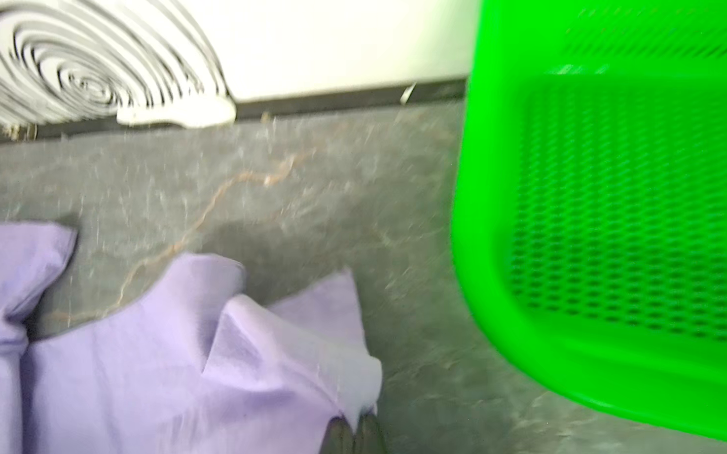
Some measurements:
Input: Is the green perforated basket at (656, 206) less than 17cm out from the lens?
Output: no
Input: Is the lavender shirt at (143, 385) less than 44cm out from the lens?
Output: yes
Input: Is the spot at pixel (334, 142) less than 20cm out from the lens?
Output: no
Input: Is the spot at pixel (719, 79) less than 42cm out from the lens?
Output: yes
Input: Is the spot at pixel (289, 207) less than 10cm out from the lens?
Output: no
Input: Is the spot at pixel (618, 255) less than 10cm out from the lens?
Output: no
